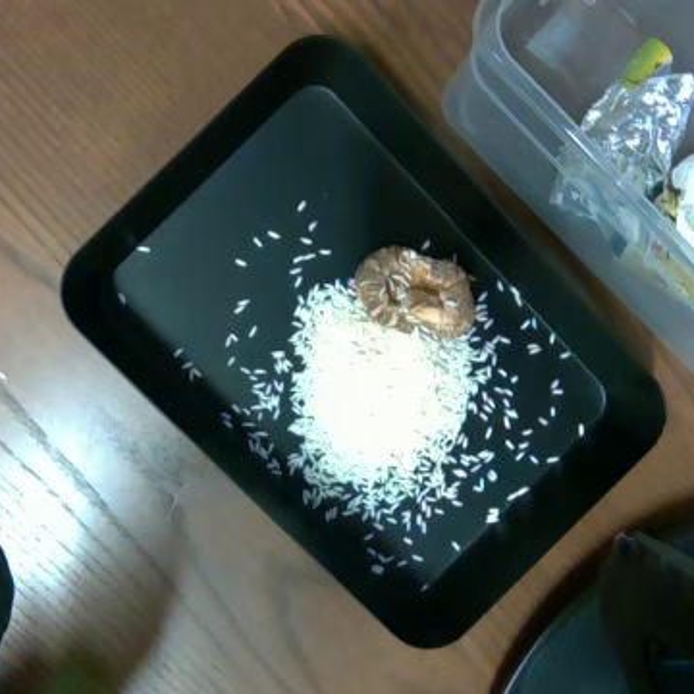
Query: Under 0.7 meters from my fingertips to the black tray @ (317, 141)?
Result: yes
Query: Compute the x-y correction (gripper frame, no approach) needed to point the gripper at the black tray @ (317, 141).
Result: 0.005 meters to the right, 0.024 meters up
